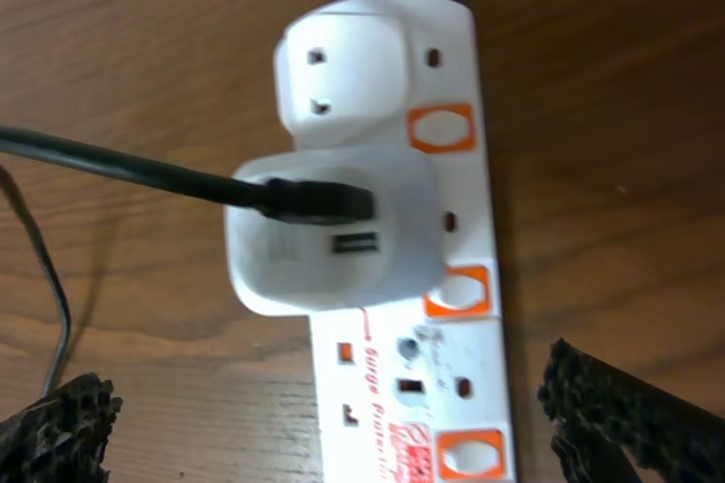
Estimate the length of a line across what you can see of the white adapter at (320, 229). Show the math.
Actual size ≈ 6.5 cm
Edges: (227, 241), (441, 215)
Apparent size = sqrt((441 - 227)^2 + (241 - 215)^2) = 216 px
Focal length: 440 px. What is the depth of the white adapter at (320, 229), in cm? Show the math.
Distance = focal length * actual size / apparent size = 440 * 6.5 / 216 = 13.2 cm
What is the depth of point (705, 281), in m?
0.14
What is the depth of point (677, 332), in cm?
13.9
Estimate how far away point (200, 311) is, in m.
0.21
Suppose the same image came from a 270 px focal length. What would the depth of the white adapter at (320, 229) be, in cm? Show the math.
Distance = focal length * actual size / apparent size = 270 * 6.5 / 216 = 8.1 cm
